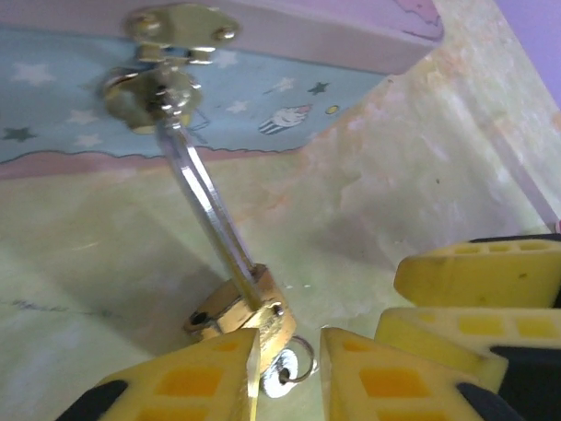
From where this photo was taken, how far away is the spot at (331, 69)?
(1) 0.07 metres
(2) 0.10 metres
(2) 0.10 metres
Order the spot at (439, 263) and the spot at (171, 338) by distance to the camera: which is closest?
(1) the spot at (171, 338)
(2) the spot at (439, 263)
(1) the spot at (171, 338)
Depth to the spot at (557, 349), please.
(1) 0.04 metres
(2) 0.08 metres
(2) 0.08 metres
